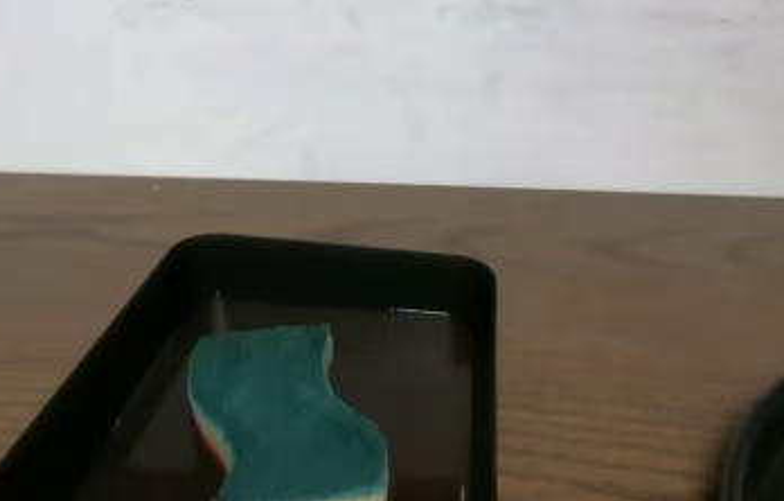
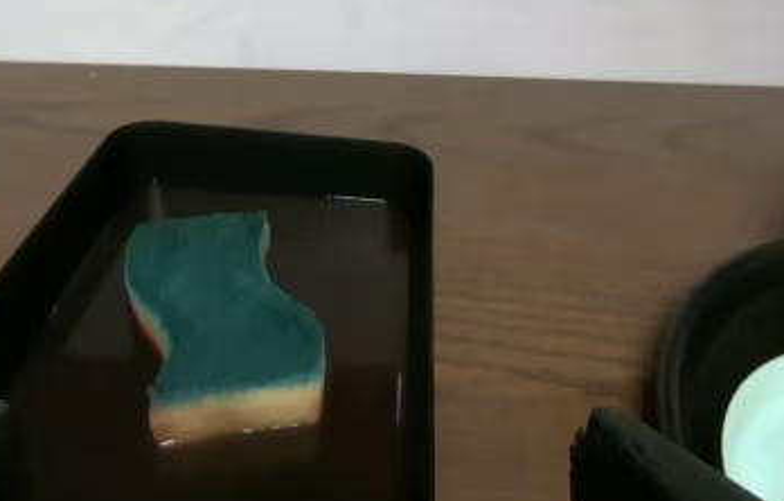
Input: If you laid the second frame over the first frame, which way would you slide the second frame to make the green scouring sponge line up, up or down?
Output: down
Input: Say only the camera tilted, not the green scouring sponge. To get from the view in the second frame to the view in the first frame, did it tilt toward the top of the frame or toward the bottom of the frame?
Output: toward the top of the frame
